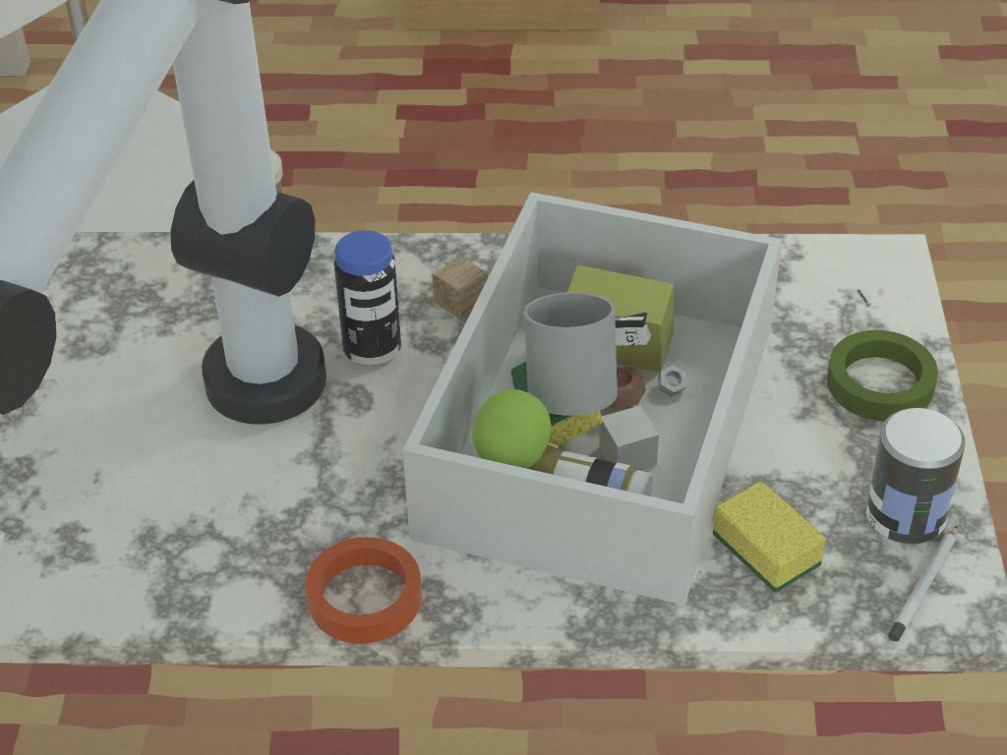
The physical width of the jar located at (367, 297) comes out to 0.06 meters.
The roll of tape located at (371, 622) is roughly 0.10 meters across.
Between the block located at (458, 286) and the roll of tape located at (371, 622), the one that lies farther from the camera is the block.
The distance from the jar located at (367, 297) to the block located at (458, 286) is 0.13 meters.
